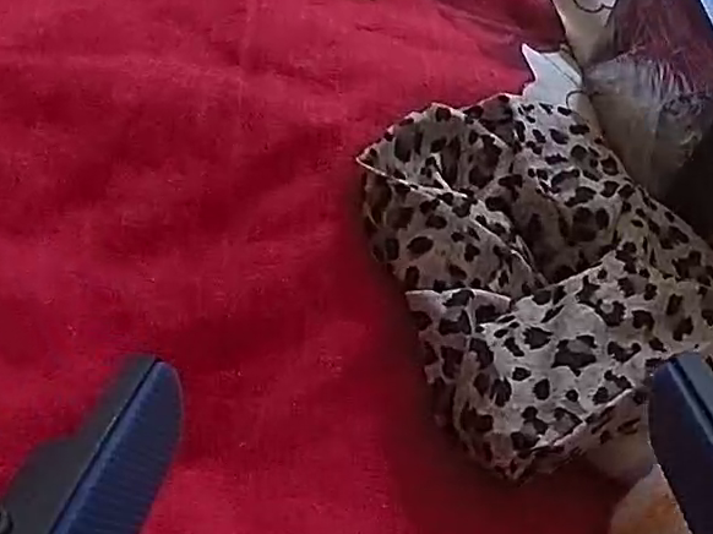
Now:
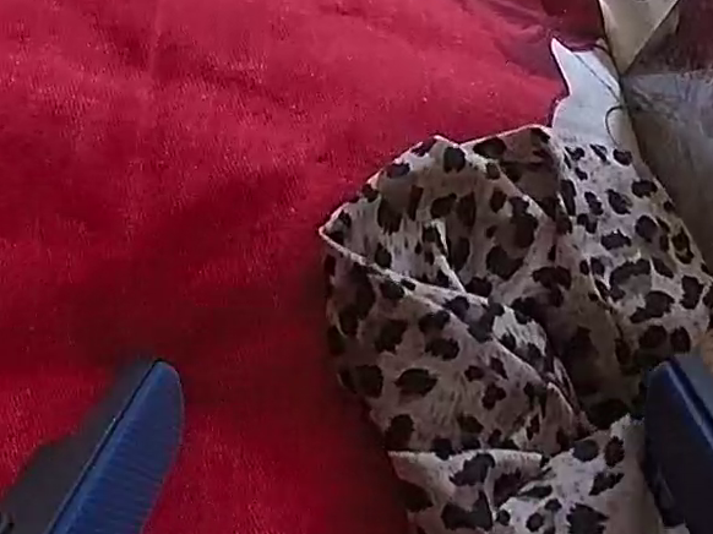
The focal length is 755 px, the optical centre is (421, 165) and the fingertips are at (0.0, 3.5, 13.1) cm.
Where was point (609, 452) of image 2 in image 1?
[557, 295]
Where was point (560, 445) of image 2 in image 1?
[523, 292]
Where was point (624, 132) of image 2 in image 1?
[583, 106]
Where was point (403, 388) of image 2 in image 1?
[412, 250]
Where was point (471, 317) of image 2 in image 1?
[455, 204]
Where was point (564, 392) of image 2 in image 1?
[524, 257]
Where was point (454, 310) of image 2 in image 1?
[443, 200]
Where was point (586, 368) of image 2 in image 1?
[541, 244]
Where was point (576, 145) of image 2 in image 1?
[529, 103]
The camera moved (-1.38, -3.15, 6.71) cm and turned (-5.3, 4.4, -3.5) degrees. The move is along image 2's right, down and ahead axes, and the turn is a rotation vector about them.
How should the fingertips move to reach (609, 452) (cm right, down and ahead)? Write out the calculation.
Same point in image 1: (557, 295)
Lens distortion: too large to triangulate
Estimated depth ≈ 11.1 cm
Right of the camera ≈ 3.0 cm
Down from the camera ≈ 4.6 cm
From the fingertips = (right, down, depth) - fingertips = (3.0, 4.6, 11.1) - (0.0, 3.5, 13.1) = (3.0, 1.1, -2.0) cm
Is that point where the fingertips would close? maybe
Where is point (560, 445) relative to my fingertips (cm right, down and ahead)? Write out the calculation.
Same point in image 1: (523, 292)
Lens distortion: large, but it mostly cancels out here
Corrected for the turn = (523, 292) rotated by (5.3, -4.4, 3.5) degrees = (458, 225)
Shift in y = 225 - 445 = -220 px
Pixels from centre = 225 - 165 = 60 px
Depth = (focal length × move down - pixels from centre × move ahead) / shift = (755 × (-3.15) - 60 × 6.71) / (-220) = (-2378.25 - 402.6) / (-220) = -2780.85 / (-220) = 12.6 cm
Right of the camera ≈ 2.5 cm
Down from the camera ≈ 5.0 cm
From the fingertips = (right, down, depth) - fingertips = (2.5, 5.0, 12.6) - (0.0, 3.5, 13.1) = (2.5, 1.5, -0.5) cm
Is that point where the fingertips would close? maybe
